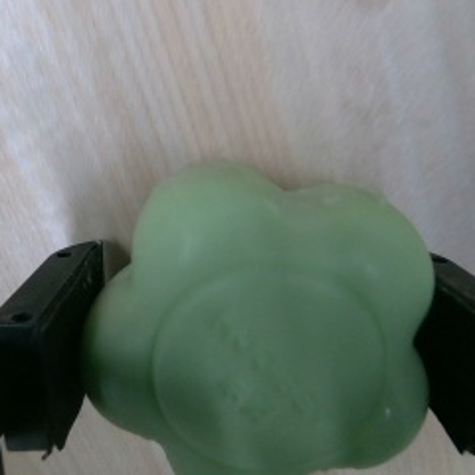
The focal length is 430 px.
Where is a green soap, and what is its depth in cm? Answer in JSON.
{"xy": [252, 365], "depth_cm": 6.5}
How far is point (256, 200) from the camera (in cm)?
6.5
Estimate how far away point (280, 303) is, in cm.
6.4
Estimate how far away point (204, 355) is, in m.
0.07
